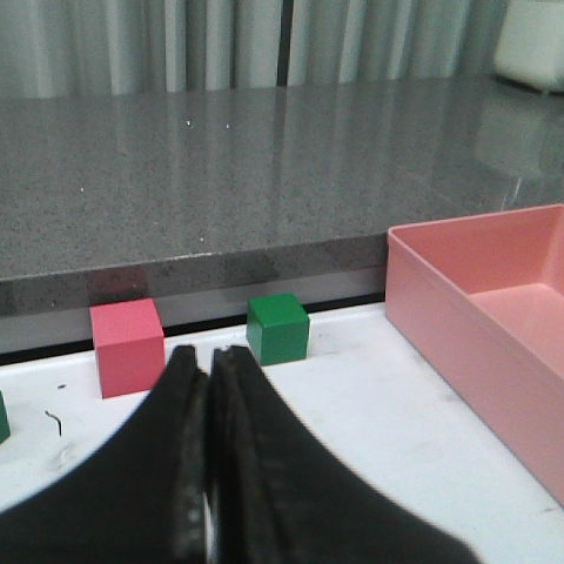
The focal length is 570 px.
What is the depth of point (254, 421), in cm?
8.8
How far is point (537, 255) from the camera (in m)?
0.673
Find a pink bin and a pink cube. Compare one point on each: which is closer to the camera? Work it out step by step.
Pink bin: pixel (490, 293), depth ≈ 67.7 cm
Pink cube: pixel (127, 328), depth ≈ 51.3 cm
Comparison: 51.3 < 67.7
Closer: pink cube
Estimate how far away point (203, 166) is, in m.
0.783
